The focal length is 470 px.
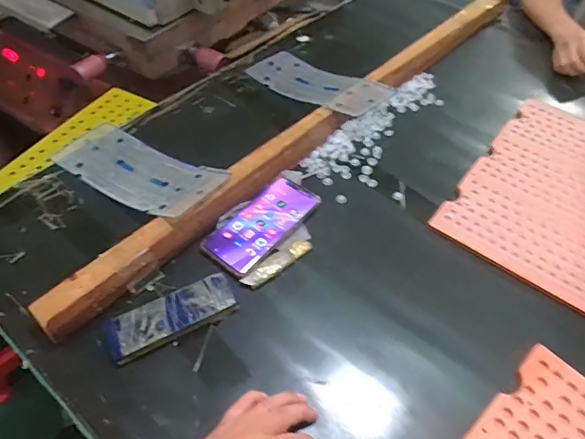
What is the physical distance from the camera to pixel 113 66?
37.11 inches

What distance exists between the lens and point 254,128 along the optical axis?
0.866 m

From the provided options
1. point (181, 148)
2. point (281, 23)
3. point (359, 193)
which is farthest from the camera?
point (281, 23)

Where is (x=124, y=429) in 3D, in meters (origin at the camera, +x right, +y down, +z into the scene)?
(-0.167, 0.209, 0.477)

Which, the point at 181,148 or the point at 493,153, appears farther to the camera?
the point at 181,148

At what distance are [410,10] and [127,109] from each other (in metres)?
0.694

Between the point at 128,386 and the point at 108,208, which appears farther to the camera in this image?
the point at 108,208

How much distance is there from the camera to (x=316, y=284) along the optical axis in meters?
0.591

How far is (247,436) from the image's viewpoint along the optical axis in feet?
1.401

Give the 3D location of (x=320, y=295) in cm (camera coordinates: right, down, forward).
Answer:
(3.4, 9.5, 58.3)

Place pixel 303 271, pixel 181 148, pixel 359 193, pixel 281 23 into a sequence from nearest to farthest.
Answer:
pixel 303 271 → pixel 359 193 → pixel 181 148 → pixel 281 23

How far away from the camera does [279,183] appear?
668mm

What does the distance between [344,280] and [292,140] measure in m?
0.235

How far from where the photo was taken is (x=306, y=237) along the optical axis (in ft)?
2.060

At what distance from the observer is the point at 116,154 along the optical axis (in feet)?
2.343

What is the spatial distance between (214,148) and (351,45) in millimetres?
340

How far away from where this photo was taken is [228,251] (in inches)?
23.83

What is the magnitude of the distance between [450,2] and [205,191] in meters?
0.842

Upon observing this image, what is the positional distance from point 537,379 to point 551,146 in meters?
0.405

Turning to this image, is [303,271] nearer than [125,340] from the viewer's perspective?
No

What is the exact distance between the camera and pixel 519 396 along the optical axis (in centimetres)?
48.9

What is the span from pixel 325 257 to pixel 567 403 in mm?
312

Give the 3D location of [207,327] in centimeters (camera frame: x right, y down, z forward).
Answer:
(-9.7, 12.3, 54.1)
